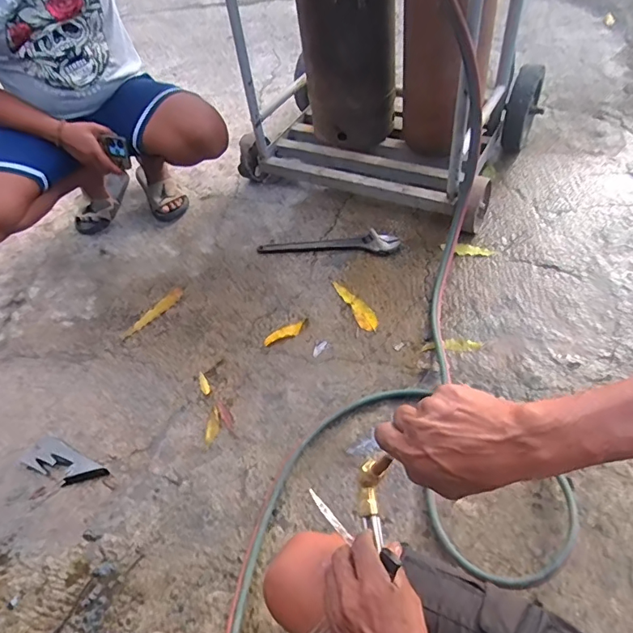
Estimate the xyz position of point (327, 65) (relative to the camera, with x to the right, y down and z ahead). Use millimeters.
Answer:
(27, -624, 1187)

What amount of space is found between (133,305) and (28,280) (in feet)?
1.11

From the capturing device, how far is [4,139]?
1.10 meters

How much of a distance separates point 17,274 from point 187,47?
1.36 meters

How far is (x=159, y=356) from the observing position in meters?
1.09

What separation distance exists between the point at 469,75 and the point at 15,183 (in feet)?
3.26

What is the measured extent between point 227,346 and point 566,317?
2.417 feet

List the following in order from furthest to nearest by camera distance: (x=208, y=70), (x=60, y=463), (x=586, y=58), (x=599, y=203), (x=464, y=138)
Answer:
1. (x=208, y=70)
2. (x=586, y=58)
3. (x=599, y=203)
4. (x=464, y=138)
5. (x=60, y=463)

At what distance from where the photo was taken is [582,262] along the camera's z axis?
3.619 feet

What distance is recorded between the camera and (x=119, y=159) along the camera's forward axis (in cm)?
113.7

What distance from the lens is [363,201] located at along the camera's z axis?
1325 mm

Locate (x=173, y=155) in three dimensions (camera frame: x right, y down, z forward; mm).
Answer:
(-325, -367, 1087)

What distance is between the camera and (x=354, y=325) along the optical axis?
1078 mm

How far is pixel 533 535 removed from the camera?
752mm

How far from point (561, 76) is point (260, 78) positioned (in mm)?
1064

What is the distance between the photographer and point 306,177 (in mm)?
1394

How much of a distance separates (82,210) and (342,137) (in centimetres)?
79.0

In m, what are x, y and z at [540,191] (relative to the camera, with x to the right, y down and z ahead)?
(0.595, -0.332, 1.271)

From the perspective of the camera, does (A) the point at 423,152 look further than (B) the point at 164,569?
Yes

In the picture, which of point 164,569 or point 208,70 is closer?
point 164,569

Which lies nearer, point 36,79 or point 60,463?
point 60,463

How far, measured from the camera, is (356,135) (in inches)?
52.57

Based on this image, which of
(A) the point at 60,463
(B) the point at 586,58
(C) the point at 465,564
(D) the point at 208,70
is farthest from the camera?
(D) the point at 208,70
